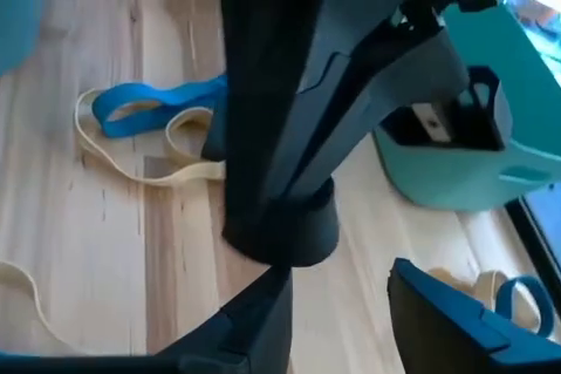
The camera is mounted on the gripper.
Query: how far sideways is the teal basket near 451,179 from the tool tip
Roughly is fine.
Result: Right 4 in
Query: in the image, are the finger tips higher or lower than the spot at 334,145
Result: Lower
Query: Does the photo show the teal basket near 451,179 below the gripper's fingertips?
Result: No
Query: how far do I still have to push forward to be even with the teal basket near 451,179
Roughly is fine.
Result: Approximately 9 in
